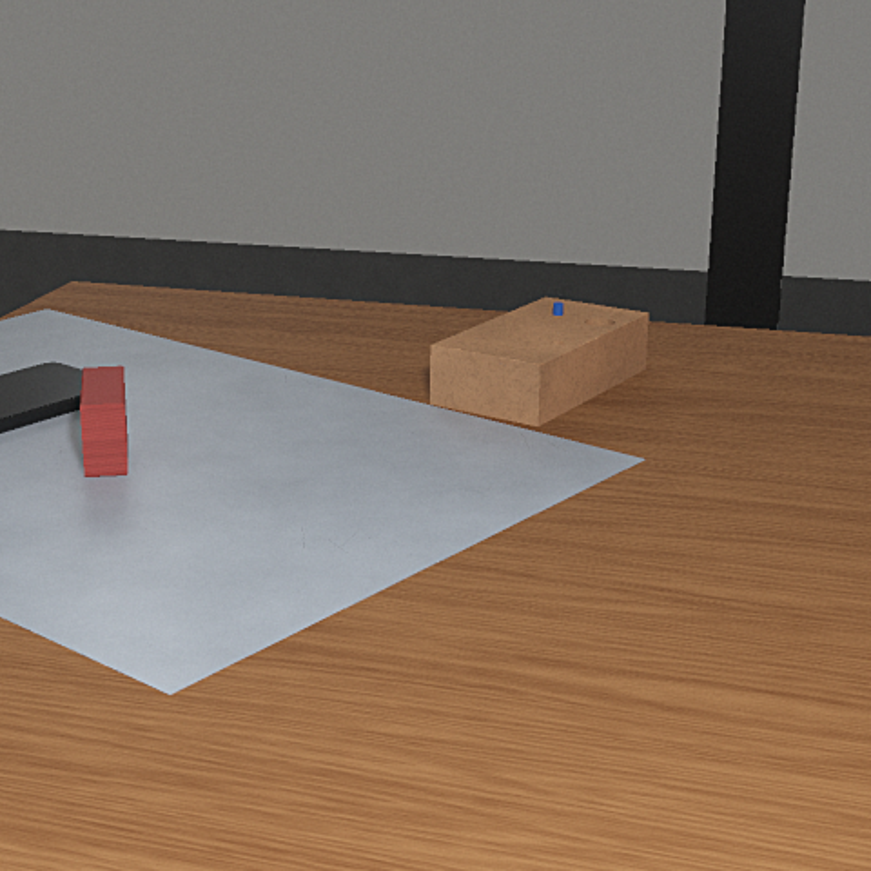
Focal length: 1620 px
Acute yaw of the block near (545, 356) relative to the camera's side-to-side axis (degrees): 57 degrees
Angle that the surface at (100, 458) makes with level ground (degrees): 90 degrees
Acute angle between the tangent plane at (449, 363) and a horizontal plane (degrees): 90 degrees
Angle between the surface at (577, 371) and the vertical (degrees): 0 degrees
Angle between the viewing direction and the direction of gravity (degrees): 71 degrees
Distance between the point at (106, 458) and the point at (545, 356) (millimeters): 242 mm
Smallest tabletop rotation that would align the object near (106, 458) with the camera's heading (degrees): 11 degrees
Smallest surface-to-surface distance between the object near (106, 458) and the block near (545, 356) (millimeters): 170 mm
